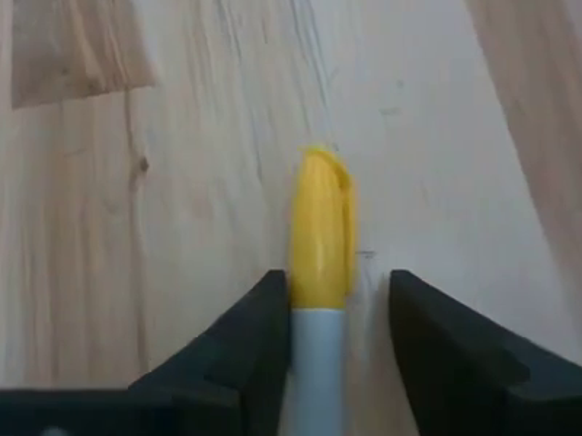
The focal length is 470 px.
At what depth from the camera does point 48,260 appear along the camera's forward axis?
0.317 feet

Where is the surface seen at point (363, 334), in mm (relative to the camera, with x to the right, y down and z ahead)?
(13, 22, 89)

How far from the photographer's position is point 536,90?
103 mm

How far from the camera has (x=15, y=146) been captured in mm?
104

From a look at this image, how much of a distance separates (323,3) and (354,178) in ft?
0.14

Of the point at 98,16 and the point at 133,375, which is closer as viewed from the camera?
the point at 133,375

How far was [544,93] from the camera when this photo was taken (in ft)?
0.34

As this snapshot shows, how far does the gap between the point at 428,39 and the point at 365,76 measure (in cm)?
1.7

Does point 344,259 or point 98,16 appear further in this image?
point 98,16

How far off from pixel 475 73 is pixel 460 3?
18 millimetres

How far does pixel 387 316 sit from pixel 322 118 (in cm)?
4.4

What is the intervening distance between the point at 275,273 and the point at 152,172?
3.5 centimetres

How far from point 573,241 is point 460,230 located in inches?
0.90

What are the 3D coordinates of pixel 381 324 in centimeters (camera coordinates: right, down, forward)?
(1.7, 2.0, 8.9)

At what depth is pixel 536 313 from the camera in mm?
92

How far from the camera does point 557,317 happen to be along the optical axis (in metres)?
0.09

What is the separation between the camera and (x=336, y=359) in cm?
8.4

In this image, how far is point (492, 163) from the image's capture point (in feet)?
0.33

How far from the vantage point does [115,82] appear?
10.7 cm

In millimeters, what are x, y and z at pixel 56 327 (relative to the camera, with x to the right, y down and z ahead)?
(-45, 21, 91)
